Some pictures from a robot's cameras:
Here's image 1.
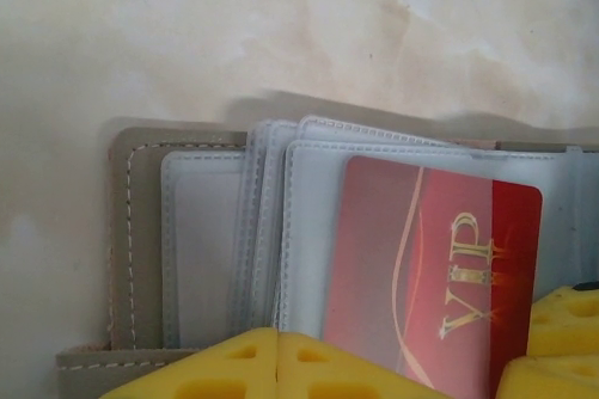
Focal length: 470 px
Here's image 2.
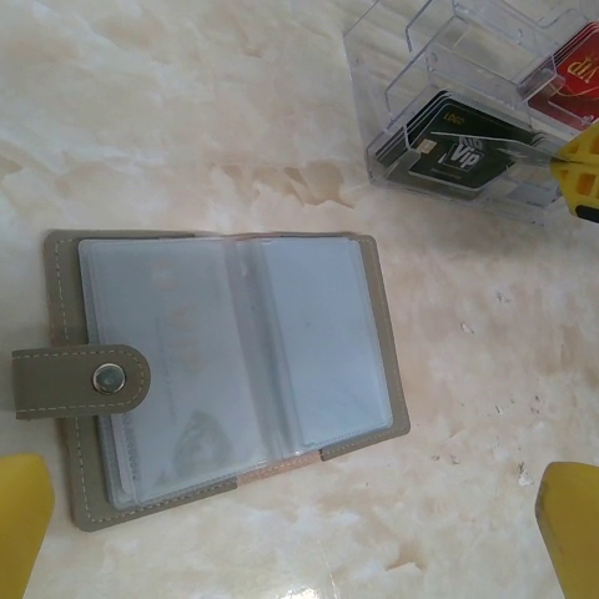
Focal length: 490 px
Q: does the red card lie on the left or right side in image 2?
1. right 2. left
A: 1.
